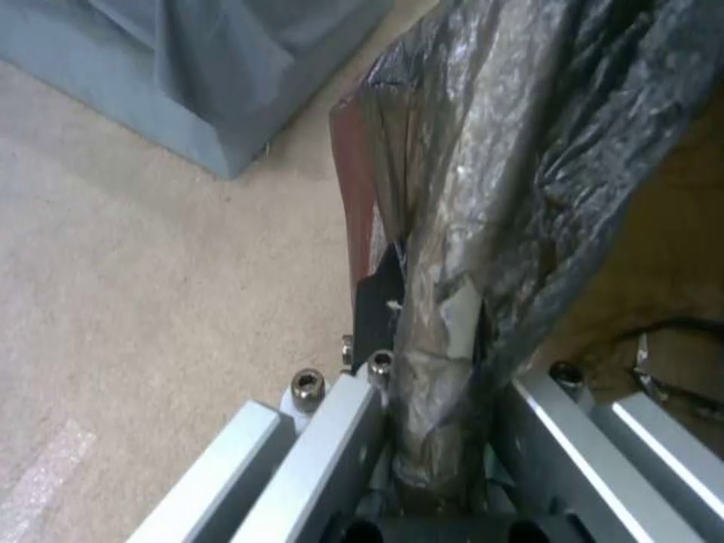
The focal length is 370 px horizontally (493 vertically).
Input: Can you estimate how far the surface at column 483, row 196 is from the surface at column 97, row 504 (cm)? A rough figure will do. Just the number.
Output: 46
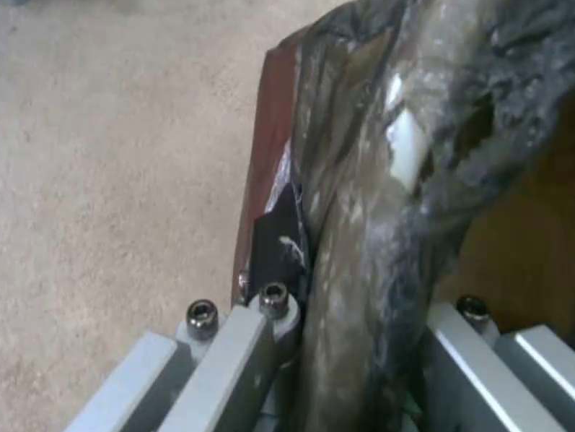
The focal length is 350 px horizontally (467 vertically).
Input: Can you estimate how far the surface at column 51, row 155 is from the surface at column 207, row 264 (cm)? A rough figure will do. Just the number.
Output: 20
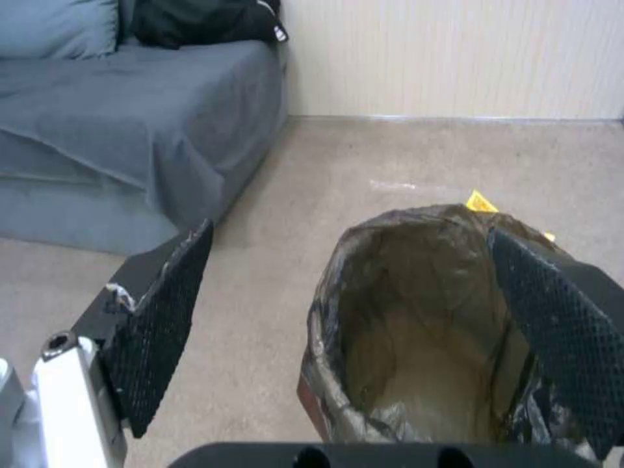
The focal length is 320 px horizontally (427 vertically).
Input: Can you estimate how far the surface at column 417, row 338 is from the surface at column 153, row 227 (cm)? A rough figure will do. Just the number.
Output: 63
